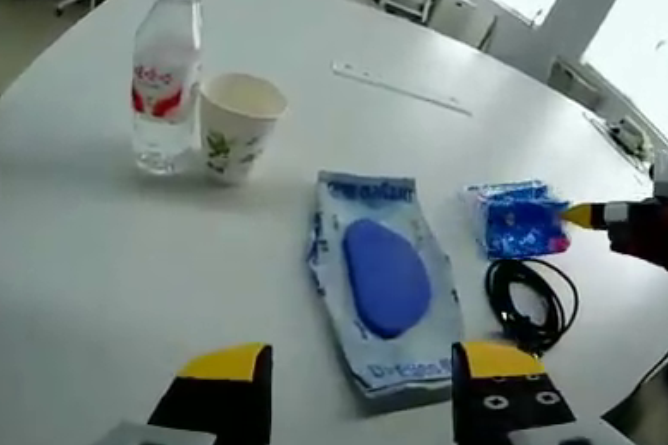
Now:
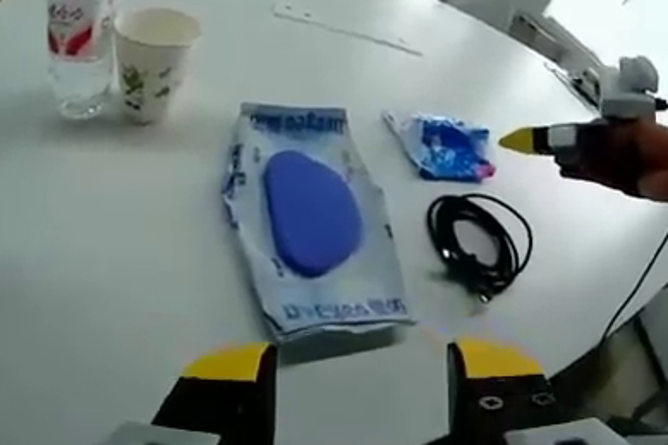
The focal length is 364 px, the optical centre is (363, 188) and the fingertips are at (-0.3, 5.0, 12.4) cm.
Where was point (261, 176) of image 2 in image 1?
[341, 243]
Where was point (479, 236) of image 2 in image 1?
[531, 297]
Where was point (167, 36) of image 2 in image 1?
[256, 107]
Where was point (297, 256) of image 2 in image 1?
[376, 319]
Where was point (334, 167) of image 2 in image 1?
[404, 235]
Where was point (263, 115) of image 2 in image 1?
[339, 183]
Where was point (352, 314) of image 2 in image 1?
[427, 372]
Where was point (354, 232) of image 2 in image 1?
[425, 296]
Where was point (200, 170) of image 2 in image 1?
[284, 236]
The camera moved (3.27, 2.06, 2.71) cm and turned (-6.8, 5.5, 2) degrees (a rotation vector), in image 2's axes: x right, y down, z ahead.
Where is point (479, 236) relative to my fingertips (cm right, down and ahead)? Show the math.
In image 1: (531, 297)
Lens distortion: too large to triangulate
Estimated depth ~ 35.8 cm
Right of the camera ~ 11.9 cm
Down from the camera ~ 4.9 cm
Offset = (right, down, depth) - fingertips = (11.9, 4.9, 35.8) - (-0.3, 5.0, 12.4) = (12.2, -0.1, 23.4) cm
Between the fingers? no
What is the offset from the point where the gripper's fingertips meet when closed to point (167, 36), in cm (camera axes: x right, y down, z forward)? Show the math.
In image 1: (256, 107)
Lens distortion: too large to triangulate
Estimated depth ~ 24.2 cm
Right of the camera ~ -15.6 cm
Down from the camera ~ -12.1 cm
Offset = (right, down, depth) - fingertips = (-15.6, -12.1, 24.2) - (-0.3, 5.0, 12.4) = (-15.3, -17.1, 11.8) cm
Between the fingers? no
